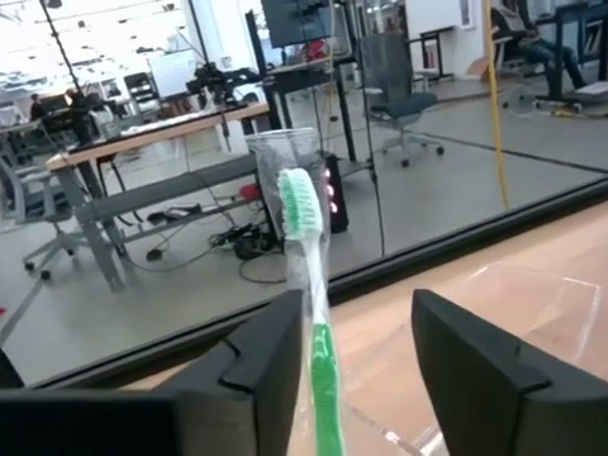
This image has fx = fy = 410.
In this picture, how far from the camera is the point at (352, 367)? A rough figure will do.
It's 29 cm away.
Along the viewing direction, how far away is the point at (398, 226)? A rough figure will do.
It's roughly 250 cm from the lens.
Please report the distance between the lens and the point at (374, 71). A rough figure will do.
Roughly 345 cm from the viewpoint.
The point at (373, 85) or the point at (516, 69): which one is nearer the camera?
The nearer one is the point at (373, 85).
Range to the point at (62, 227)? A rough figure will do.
Maybe 352 cm.
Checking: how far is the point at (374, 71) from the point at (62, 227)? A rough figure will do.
295 cm or so.
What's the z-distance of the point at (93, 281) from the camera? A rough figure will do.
Somewhere near 276 cm.
